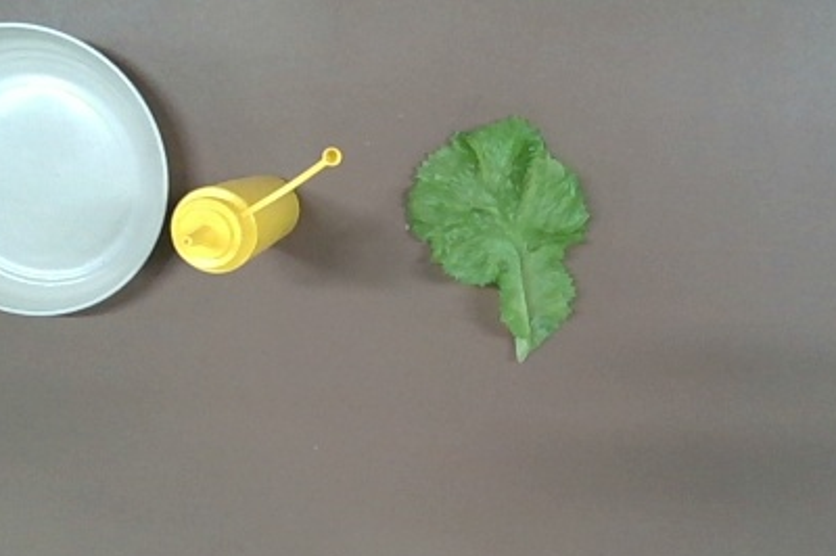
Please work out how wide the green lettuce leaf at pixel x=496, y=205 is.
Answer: The width across the green lettuce leaf at pixel x=496, y=205 works out to 5.5 in.
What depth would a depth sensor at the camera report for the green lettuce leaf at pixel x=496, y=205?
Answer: From the lens, the green lettuce leaf at pixel x=496, y=205 is about 22.2 in away.
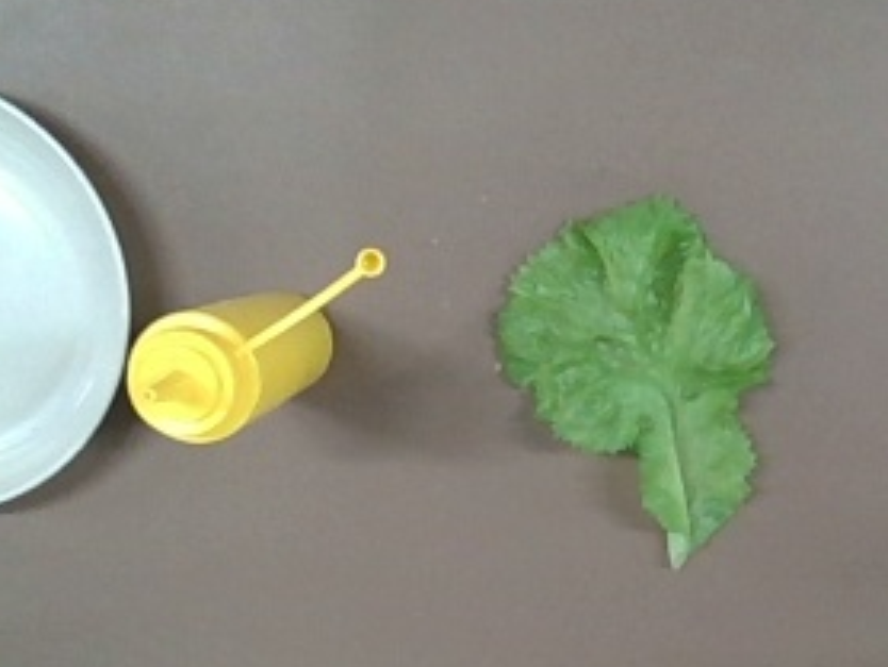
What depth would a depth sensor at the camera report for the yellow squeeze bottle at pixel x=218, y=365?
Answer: From the lens, the yellow squeeze bottle at pixel x=218, y=365 is about 16.9 in away.
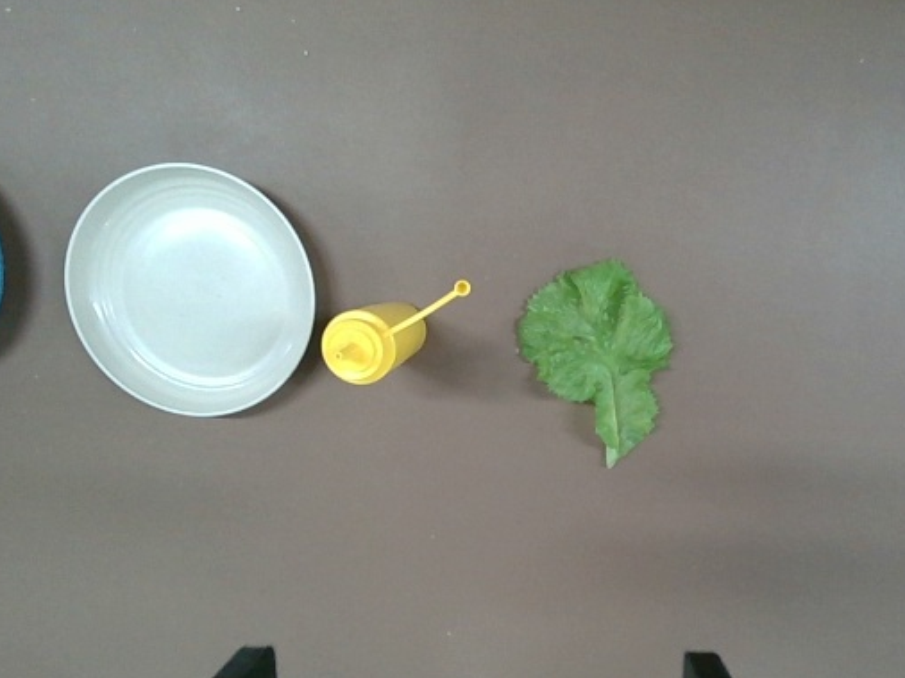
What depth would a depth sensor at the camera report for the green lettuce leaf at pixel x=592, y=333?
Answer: From the lens, the green lettuce leaf at pixel x=592, y=333 is about 22.3 in away.
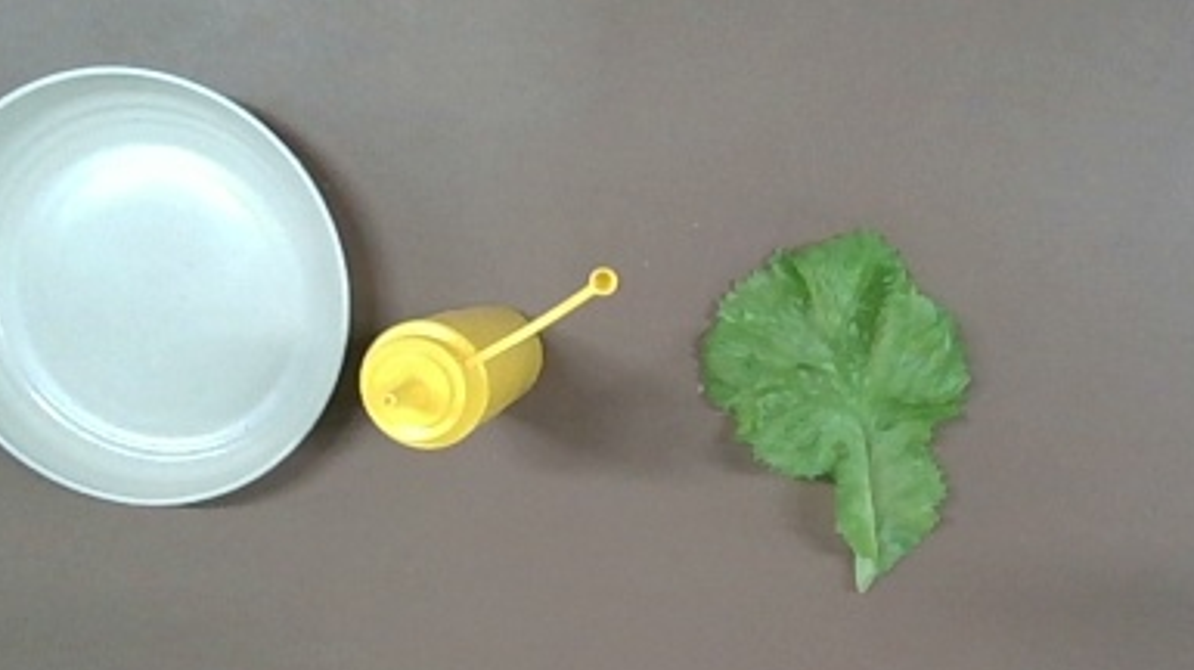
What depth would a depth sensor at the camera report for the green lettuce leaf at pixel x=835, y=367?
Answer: From the lens, the green lettuce leaf at pixel x=835, y=367 is about 22.4 in away.
